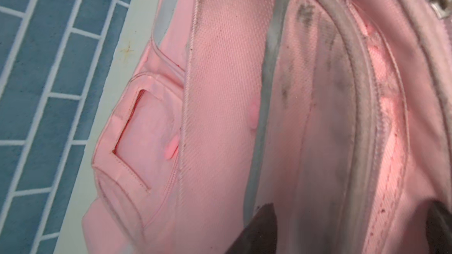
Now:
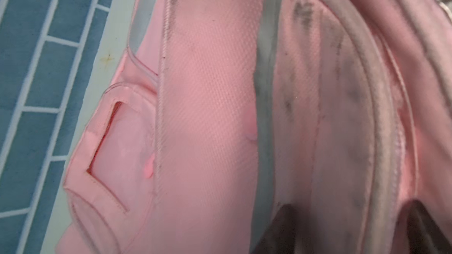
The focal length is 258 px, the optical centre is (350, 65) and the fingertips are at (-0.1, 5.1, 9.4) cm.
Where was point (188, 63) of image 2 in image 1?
[211, 53]
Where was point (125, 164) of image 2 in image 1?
[147, 147]
